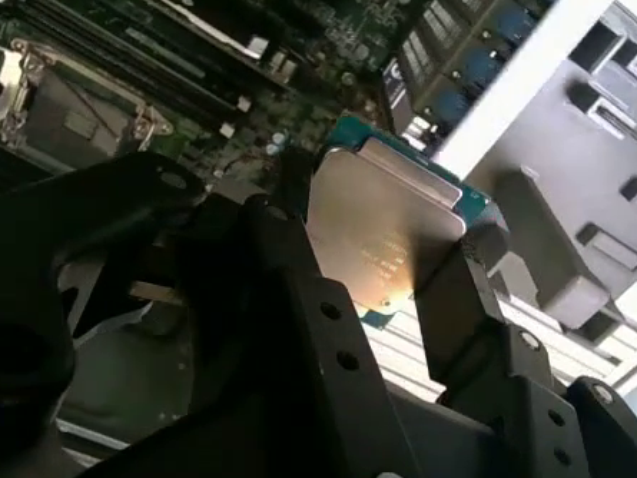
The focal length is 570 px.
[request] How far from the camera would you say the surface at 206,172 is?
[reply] About 39.3 centimeters.
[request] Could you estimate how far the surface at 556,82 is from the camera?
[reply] About 36.9 centimeters.
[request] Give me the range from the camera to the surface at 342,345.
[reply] About 8.0 centimeters.
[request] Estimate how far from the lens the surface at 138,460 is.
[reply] About 6.4 centimeters.
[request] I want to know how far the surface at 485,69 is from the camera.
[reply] About 22.7 centimeters.
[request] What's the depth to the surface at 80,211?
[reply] About 8.9 centimeters.
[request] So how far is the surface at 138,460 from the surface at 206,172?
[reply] About 34.1 centimeters.
